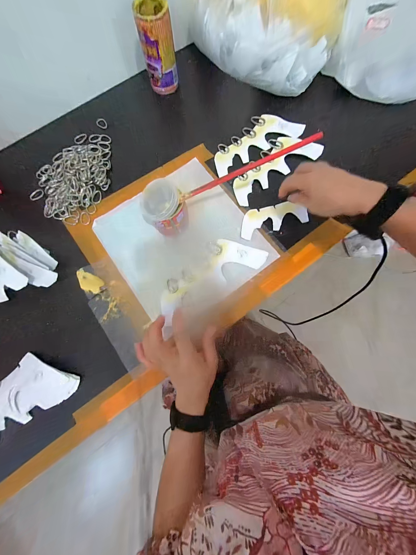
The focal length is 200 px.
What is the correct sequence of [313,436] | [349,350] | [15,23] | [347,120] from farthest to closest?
[349,350] → [15,23] → [347,120] → [313,436]

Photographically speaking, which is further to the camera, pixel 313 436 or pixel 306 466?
pixel 313 436

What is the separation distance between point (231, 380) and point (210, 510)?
23.1 cm

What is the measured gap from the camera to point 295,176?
0.32m

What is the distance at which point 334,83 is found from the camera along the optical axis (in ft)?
1.51

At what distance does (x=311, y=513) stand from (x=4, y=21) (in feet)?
3.90

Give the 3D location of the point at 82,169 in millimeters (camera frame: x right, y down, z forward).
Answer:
(-256, -220, 411)

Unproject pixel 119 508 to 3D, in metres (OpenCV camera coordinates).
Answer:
(-0.562, 1.464, 1.277)

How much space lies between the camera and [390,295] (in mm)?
1101

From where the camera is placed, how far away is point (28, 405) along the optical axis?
32.1cm

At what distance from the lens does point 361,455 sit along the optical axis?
0.17 metres

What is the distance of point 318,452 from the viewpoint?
19.0 cm

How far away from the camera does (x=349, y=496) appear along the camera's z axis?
156 mm

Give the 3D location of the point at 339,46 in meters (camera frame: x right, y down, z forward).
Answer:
(0.281, -0.496, 0.431)

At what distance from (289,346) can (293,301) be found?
593 mm

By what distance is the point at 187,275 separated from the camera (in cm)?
37.3

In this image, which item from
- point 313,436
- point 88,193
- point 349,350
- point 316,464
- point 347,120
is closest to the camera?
point 316,464

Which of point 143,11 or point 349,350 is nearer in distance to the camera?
point 143,11

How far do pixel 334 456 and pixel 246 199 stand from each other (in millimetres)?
391

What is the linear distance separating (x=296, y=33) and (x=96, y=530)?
2.33 m

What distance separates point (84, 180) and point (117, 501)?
1.88m

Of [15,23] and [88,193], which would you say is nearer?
[88,193]

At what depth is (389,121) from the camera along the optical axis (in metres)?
0.47
